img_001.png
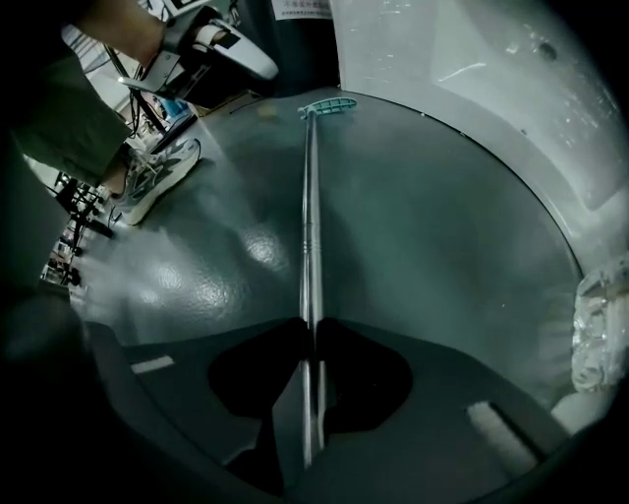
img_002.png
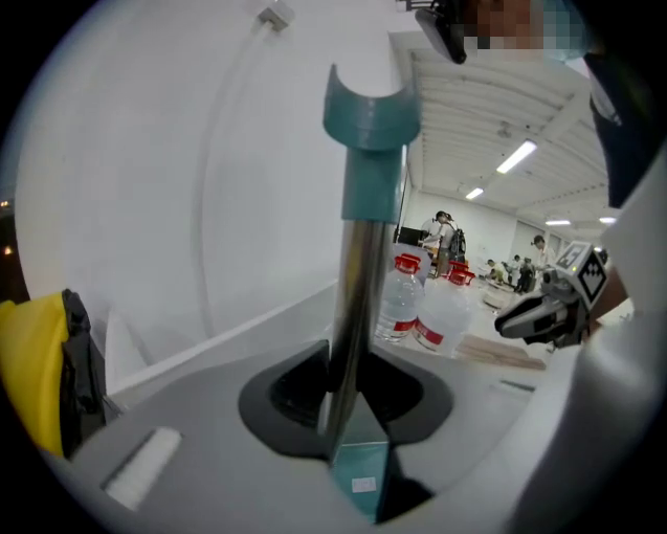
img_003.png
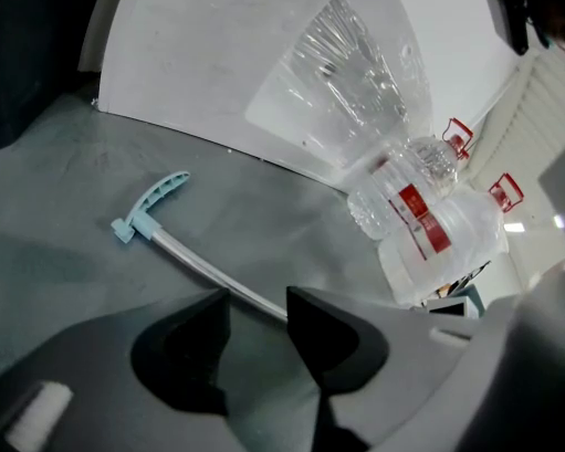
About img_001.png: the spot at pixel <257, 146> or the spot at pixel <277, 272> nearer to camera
The spot at pixel <277, 272>.
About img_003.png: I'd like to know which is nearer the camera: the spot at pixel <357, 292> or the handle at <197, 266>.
The handle at <197, 266>.
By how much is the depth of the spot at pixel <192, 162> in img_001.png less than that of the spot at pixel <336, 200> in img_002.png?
0.402 metres.
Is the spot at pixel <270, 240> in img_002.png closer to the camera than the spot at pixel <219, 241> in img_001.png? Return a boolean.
False
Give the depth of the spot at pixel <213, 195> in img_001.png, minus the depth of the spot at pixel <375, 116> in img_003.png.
-0.199 metres.
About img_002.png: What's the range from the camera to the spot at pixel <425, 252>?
Approximately 1.395 metres.
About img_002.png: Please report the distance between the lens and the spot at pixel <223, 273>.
Approximately 0.323 metres.
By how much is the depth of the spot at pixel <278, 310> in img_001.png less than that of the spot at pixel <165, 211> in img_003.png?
0.070 metres.
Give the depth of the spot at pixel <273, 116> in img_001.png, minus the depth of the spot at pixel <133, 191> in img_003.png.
0.138 metres.
